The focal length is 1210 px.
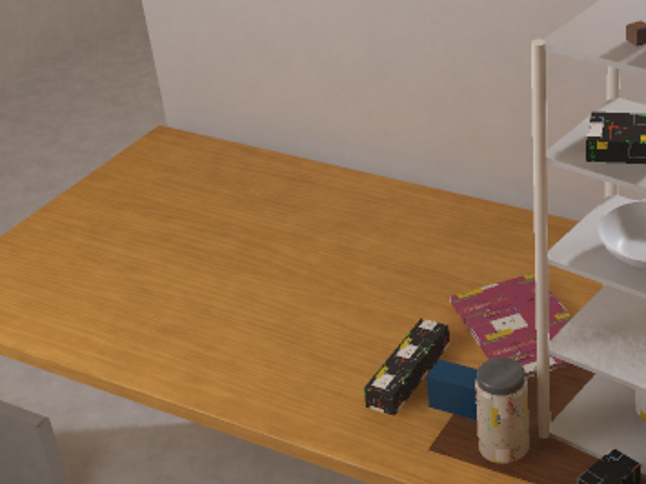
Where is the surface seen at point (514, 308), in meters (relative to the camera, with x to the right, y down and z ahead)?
(0.304, 0.106, 1.915)

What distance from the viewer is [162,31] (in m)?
2.490

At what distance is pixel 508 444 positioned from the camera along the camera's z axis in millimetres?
1623

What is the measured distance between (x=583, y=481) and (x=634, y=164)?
42.4cm

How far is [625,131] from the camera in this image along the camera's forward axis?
4.603 feet

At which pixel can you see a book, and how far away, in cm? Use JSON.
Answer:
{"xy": [510, 321], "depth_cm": 188.9}

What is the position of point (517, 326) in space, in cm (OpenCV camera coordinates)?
(30.3, 13.3, 187.6)

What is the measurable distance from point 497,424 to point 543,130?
1.396ft

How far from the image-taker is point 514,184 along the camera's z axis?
2202 millimetres

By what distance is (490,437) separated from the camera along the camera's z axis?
63.96 inches

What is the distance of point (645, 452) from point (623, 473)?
10.1 centimetres

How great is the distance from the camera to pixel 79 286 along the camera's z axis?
6.976 feet

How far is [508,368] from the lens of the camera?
1602mm

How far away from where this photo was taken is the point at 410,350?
181.8cm
